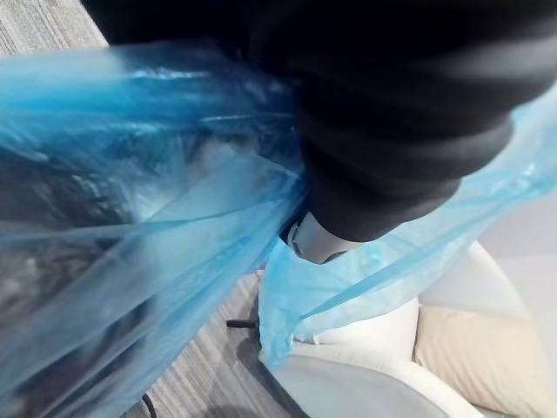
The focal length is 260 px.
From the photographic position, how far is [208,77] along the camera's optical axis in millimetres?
64

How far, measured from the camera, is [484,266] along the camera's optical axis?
927mm

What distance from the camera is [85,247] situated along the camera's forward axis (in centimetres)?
10.6

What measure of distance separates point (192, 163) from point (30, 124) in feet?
0.173

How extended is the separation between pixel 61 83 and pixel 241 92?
0.185ft

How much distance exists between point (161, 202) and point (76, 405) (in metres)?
0.137

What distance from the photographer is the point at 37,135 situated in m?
0.086

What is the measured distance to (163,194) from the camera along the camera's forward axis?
96mm

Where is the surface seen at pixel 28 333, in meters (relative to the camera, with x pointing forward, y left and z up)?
(0.101, 0.100, -0.046)

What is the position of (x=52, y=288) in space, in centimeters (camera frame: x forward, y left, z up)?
(10.5, 9.3, -2.9)

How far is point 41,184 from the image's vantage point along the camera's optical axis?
9.7 cm

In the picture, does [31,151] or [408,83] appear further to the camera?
[31,151]

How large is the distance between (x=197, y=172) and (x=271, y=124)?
3.1cm

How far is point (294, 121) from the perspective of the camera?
0.214 ft

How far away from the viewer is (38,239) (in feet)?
0.351

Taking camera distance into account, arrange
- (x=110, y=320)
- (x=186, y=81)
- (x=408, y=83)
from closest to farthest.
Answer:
(x=408, y=83) → (x=186, y=81) → (x=110, y=320)

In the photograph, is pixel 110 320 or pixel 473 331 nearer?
pixel 110 320

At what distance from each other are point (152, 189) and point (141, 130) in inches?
0.85

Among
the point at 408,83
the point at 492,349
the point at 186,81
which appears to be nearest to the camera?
the point at 408,83

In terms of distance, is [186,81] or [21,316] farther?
[21,316]

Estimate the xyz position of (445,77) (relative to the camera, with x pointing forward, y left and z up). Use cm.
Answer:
(3.7, -2.3, 2.0)

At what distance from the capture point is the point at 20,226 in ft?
0.350

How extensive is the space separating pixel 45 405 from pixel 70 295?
0.244 ft
